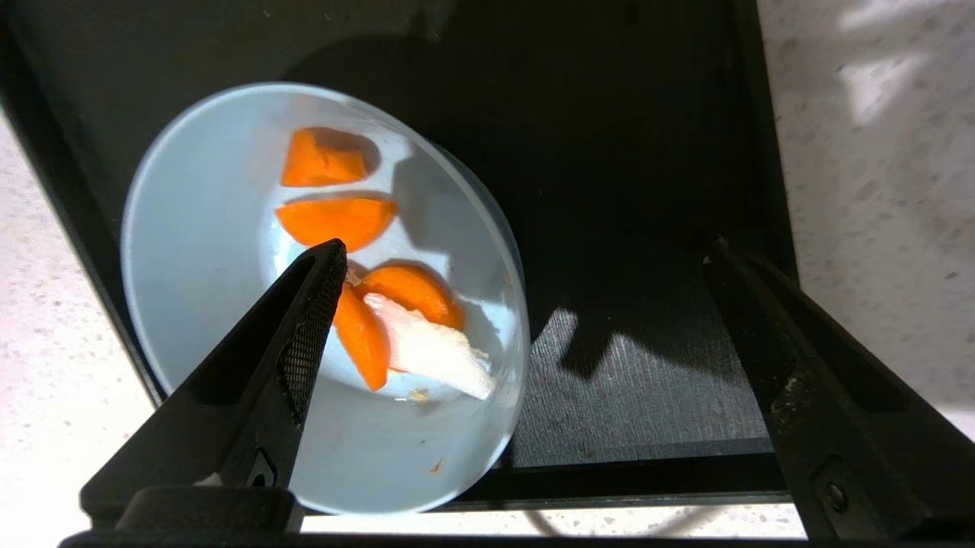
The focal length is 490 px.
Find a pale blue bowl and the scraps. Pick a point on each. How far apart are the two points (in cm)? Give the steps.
Pale blue bowl: at (206, 229), depth ~ 14.6 cm
Scraps: at (339, 221), depth ~ 14.8 cm
Difference across the image ~ 3.9 cm
Depth difference = 14.8 - 14.6 = 0.2 cm
Distance = sqrt(difference across the image**2 + depth difference**2) = sqrt(3.9**2 + 0.2**2) = 3.9 cm
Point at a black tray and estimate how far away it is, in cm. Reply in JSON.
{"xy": [640, 153], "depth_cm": 14.1}
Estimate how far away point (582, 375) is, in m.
0.167
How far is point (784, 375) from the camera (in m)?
0.086
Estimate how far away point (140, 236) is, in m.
0.136
